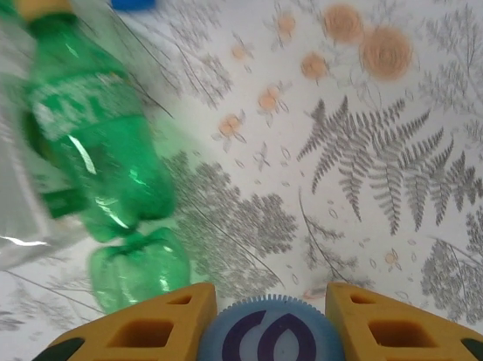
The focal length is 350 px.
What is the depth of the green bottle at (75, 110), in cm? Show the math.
Real span ≈ 5.7 cm
Opposite edges: (40, 126), (132, 86)
Span in pixels = √((132 − 40)² + (126 − 86)²) = 100 px
Distance from the camera = focal length × real span / span in pixels = 350 × 5.7 / 100 = 19.9 cm
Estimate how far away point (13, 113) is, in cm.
20.3
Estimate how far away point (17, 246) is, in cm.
20.2
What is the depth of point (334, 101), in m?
0.26
